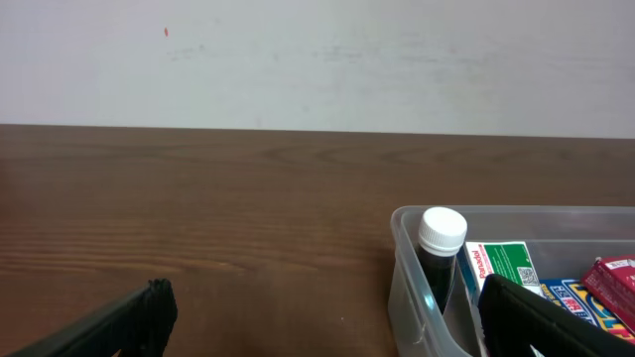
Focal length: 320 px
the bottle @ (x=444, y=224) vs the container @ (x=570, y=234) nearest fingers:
The bottle.
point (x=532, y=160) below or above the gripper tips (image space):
Above.
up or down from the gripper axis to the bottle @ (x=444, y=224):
Down.
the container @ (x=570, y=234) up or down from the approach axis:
Down.
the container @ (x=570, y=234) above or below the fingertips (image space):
Above.
